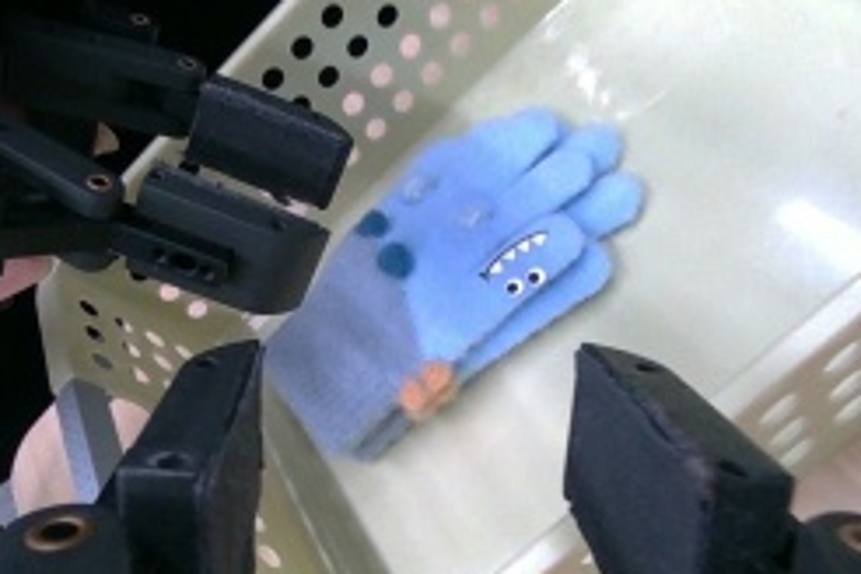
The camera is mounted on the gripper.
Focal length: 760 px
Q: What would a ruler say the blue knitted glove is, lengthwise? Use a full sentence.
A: In the real world, the longest dimension of the blue knitted glove is about 14 cm.
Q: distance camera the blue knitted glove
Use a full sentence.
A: The camera depth at the blue knitted glove is 25 cm.
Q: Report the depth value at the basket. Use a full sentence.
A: As far as I can tell, the basket is 23 cm from the camera.
